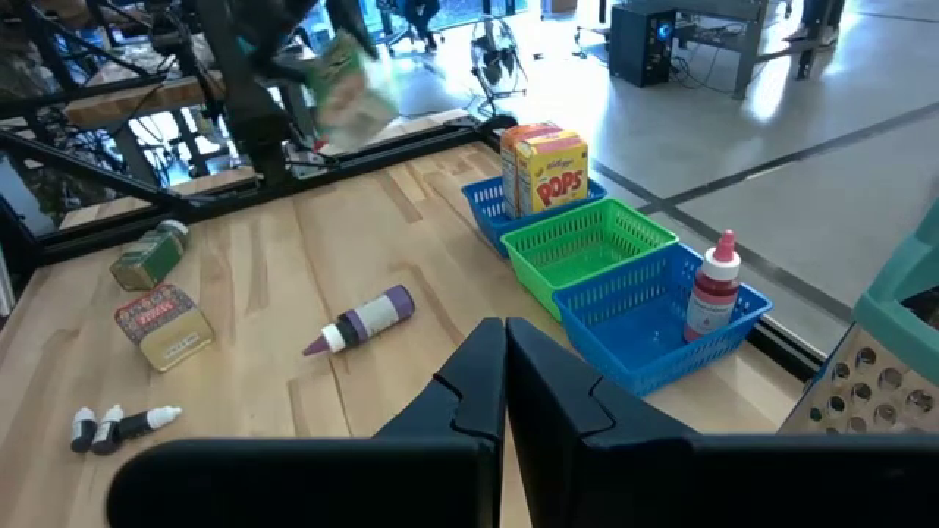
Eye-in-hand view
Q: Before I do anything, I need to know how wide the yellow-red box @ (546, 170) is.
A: roughly 8.0 centimetres
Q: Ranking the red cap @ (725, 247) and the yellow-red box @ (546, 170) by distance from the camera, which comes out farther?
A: the yellow-red box
